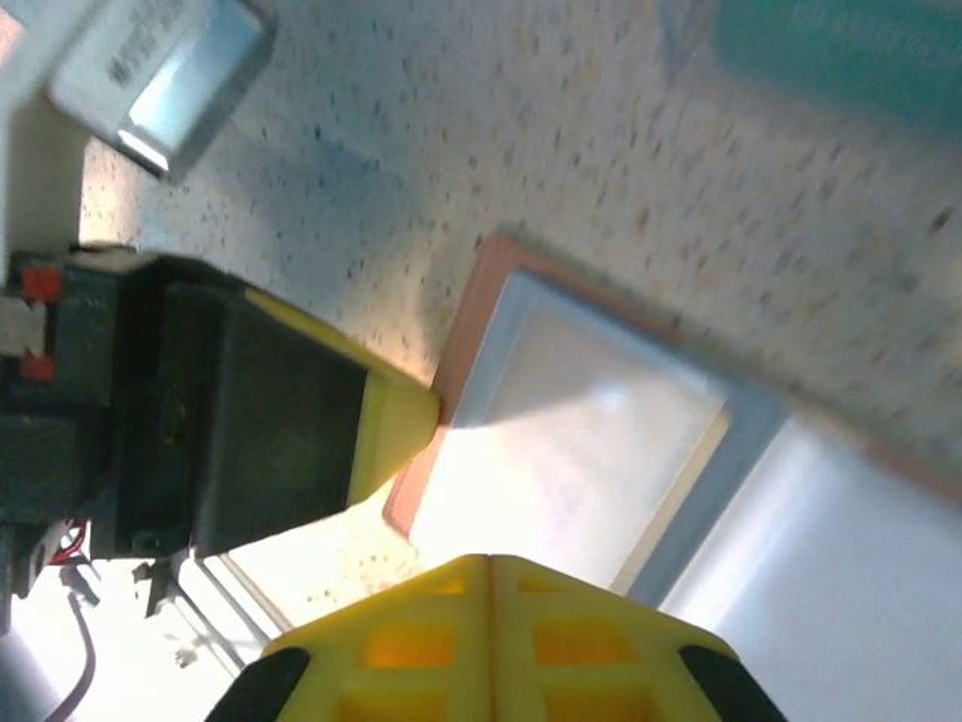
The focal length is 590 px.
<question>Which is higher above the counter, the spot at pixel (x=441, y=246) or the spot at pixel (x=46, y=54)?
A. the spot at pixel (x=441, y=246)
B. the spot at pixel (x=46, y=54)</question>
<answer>B</answer>
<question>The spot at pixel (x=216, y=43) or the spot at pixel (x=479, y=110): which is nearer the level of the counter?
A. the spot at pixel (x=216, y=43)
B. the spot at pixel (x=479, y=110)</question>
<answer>B</answer>
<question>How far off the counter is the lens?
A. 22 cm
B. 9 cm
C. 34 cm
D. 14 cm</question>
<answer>D</answer>
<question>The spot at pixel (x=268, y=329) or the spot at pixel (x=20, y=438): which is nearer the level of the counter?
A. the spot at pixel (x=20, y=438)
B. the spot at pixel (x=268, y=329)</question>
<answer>B</answer>
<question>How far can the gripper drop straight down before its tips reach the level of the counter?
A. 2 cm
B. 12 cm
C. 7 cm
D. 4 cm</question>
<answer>C</answer>
